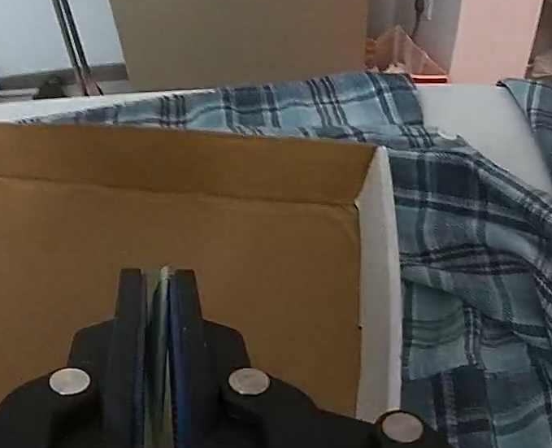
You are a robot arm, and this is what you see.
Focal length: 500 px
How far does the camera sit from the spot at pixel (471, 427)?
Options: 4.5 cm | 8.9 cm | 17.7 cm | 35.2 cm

17.7 cm

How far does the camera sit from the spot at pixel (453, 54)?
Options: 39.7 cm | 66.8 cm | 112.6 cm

112.6 cm

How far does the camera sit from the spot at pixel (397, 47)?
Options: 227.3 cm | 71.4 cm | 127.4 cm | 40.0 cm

127.4 cm

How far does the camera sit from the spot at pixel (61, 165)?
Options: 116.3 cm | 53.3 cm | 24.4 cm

24.4 cm

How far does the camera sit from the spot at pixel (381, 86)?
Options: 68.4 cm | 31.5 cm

31.5 cm

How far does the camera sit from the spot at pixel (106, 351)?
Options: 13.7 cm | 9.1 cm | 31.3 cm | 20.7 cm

9.1 cm

